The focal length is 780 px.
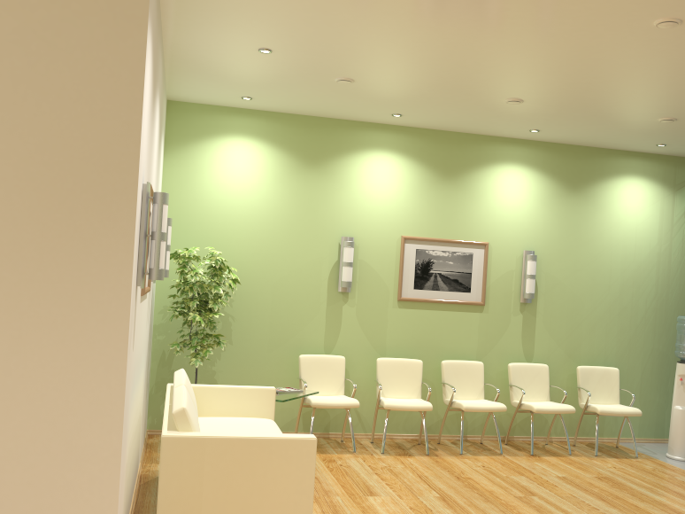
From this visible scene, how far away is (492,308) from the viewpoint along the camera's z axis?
8612mm

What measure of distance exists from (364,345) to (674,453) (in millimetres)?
3451

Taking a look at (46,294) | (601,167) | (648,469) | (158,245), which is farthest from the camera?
(601,167)

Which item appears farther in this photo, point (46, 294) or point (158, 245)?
point (158, 245)

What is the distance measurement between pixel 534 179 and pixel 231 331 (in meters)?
3.72

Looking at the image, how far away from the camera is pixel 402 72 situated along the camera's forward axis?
20.8 ft

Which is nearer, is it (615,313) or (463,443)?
(463,443)

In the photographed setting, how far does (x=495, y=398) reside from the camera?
8.60 metres

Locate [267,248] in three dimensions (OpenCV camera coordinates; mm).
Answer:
(-770, -85, 8127)

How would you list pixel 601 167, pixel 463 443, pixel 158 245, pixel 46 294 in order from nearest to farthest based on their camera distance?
pixel 46 294 → pixel 158 245 → pixel 463 443 → pixel 601 167

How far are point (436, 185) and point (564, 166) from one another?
1.53m

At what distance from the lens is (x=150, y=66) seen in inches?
175

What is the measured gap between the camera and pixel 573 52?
5.53 m

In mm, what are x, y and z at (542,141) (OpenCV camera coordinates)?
(2232, -1289, 8770)

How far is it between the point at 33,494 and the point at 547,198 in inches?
257

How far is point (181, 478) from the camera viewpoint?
4.32 metres

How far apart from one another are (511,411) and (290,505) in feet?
15.5

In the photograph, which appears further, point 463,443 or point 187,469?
point 463,443

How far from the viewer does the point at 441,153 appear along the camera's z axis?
336 inches

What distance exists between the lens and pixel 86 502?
3.81 m

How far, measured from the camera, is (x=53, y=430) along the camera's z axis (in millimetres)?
3792

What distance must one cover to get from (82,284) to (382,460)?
4213mm

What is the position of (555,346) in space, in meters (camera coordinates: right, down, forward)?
(2.40, 1.00, 8.76)
